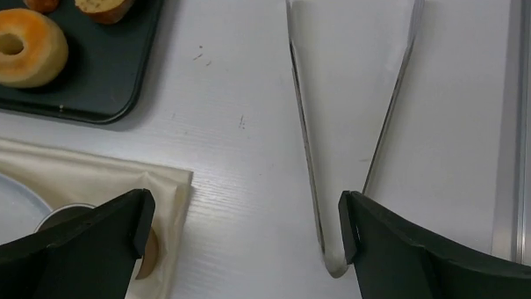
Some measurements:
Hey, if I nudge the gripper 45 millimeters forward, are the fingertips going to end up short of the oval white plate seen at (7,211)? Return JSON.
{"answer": true}
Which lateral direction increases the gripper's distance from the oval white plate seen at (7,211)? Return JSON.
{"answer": "right"}
